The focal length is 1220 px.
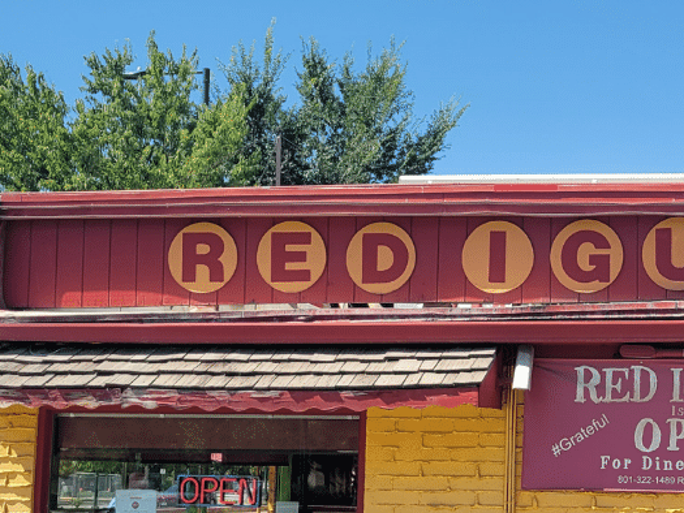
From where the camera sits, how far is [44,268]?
10365mm

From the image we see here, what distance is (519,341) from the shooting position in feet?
29.7

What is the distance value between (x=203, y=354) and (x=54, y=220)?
1879mm

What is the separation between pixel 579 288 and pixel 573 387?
757mm

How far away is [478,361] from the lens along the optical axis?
8.77 meters

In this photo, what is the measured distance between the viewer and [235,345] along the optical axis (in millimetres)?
9674

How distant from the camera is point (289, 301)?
979 cm

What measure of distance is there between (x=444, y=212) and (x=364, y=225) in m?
0.68

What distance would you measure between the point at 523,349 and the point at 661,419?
1.15m

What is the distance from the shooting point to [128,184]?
2926cm

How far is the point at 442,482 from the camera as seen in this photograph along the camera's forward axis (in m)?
9.10

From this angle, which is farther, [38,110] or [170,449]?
[38,110]

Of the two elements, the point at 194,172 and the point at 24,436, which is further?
the point at 194,172

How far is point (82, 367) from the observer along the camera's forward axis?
952 cm

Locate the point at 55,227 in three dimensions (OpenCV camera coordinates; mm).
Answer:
(-2348, -232, 10403)

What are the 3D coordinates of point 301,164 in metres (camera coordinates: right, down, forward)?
(-1.10, -2.54, 34.47)

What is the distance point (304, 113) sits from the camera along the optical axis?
34.9 m

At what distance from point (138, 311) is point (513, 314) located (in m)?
3.02

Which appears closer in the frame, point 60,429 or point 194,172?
point 60,429

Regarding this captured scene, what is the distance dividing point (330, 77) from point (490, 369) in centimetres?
2746

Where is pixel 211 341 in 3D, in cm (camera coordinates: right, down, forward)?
(-101, 67, 969)
